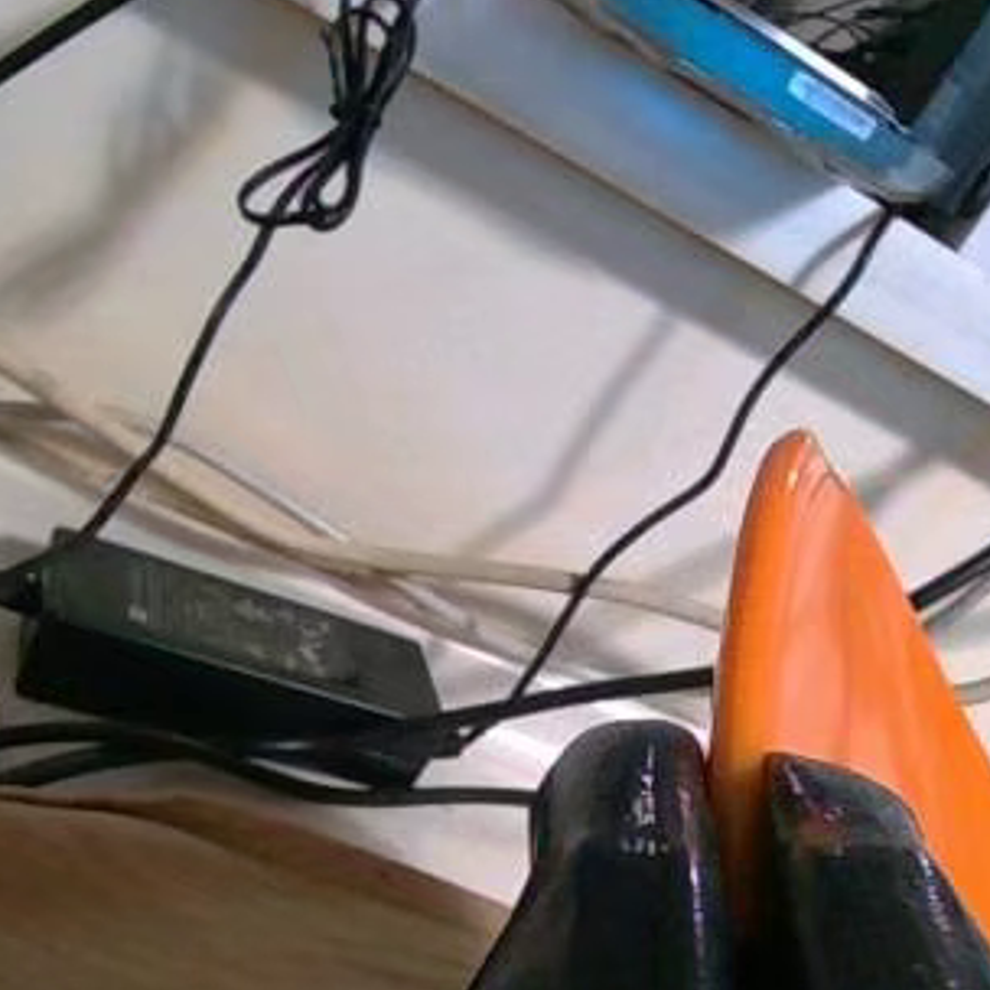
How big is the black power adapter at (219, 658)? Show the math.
Real size ≈ 13.1 cm
Endpoints: (28, 610), (432, 712)
Size in the image = sqrt((432 - 28)^2 + (712 - 610)^2) = 417 px
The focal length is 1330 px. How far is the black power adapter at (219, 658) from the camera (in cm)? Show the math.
Depth = focal length * real size / size in the image = 1330 * 13.1 / 417 = 41.8 cm
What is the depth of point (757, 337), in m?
0.467
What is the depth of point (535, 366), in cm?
45.2
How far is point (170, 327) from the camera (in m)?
0.423
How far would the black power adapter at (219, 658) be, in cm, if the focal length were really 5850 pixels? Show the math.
Depth = focal length * real size / size in the image = 5850 * 13.1 / 417 = 183.8 cm
